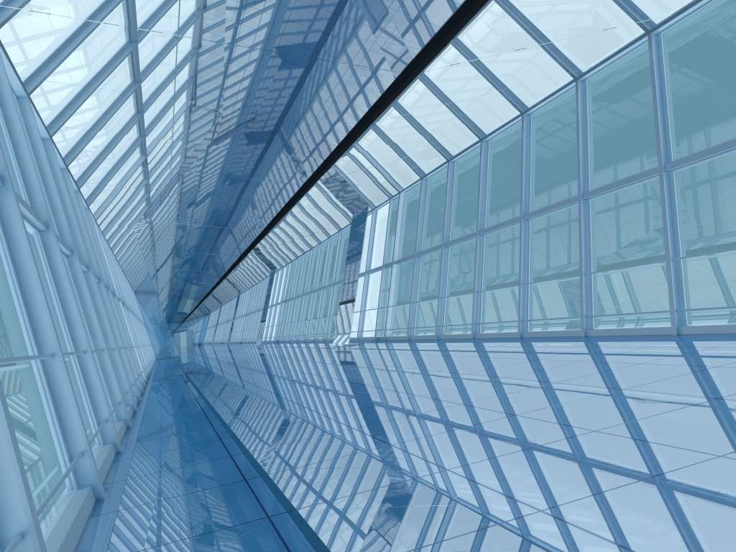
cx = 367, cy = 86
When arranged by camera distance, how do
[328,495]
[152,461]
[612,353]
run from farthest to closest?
[612,353], [152,461], [328,495]

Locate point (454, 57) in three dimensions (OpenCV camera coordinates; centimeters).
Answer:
(106, -36, 748)

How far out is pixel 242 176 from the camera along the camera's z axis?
12.3m

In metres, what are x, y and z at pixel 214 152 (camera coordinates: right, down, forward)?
(-2.74, 1.17, 10.85)

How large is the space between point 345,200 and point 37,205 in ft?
38.2

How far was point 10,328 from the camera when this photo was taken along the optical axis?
541 inches

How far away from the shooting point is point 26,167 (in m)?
6.48

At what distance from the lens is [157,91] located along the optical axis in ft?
27.4

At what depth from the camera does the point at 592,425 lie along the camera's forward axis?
389 cm

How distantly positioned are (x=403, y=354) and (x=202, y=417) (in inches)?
218

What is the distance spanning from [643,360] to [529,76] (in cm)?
480

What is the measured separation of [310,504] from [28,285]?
2.56 metres

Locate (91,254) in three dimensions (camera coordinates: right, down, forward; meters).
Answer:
(-5.33, 3.25, 11.73)

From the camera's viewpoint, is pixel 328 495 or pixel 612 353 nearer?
pixel 328 495

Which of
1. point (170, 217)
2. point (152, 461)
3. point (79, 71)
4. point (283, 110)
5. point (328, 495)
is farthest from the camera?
point (170, 217)

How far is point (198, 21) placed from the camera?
6506mm

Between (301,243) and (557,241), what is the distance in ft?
64.8

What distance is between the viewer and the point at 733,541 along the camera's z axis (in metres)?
2.03

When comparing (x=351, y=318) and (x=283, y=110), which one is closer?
(x=283, y=110)

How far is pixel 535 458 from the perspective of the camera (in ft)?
11.0

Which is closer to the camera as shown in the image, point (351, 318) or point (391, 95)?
point (391, 95)

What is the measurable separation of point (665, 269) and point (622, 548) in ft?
148

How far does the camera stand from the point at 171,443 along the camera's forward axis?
580cm
